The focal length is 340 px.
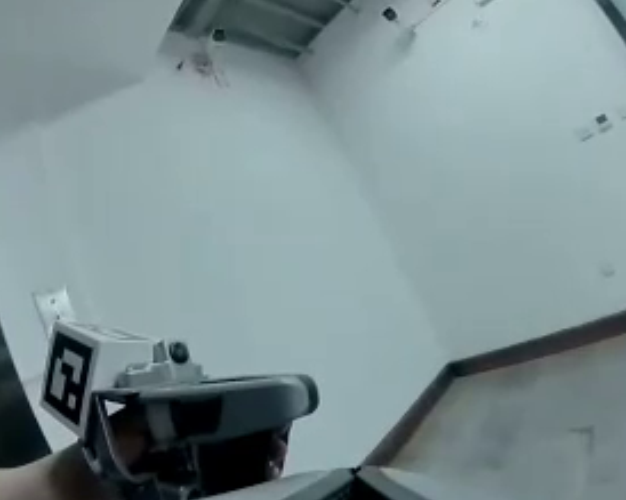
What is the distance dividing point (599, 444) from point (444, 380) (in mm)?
1527

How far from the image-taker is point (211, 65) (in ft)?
7.671

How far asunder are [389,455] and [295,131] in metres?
2.385

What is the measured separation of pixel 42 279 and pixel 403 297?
2284 millimetres

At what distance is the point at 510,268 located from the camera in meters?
2.172

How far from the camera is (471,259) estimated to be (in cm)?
235.5

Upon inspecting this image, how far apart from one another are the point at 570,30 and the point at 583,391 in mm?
2188

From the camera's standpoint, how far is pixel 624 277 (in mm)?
1660

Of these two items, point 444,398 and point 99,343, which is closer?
point 99,343

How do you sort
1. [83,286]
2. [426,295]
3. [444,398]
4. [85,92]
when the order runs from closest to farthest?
[83,286] → [85,92] → [444,398] → [426,295]

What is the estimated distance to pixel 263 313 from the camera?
1.794 meters

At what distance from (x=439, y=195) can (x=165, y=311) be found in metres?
1.972

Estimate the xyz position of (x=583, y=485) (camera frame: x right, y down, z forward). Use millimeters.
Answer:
(1025, 883, 889)

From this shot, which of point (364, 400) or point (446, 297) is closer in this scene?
point (364, 400)

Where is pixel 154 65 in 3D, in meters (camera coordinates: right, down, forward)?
(-1.000, -1.165, 2.019)

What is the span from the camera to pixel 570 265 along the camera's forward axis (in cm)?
189.5

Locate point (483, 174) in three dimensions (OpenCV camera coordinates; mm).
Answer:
(1153, -546, 2204)

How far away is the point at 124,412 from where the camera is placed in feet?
0.614

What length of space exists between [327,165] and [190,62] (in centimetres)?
122.5

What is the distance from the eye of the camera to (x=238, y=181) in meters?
2.067

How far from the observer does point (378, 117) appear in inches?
105.36

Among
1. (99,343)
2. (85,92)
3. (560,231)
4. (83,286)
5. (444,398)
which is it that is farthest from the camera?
(444,398)

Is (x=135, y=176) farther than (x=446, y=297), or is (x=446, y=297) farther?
(x=446, y=297)
